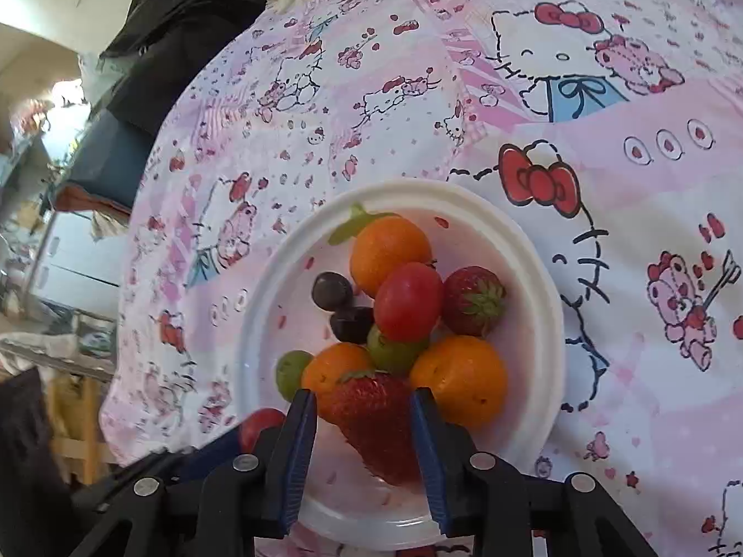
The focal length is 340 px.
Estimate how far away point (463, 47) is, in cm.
19.1
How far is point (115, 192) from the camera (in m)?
0.41
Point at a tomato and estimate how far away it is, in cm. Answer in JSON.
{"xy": [410, 295], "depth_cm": 13.9}
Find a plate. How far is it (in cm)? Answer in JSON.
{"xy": [352, 506], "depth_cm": 16.2}
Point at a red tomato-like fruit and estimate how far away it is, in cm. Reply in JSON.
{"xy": [259, 419], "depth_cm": 17.1}
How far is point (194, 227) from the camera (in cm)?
33.2
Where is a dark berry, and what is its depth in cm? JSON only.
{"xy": [333, 292], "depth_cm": 20.5}
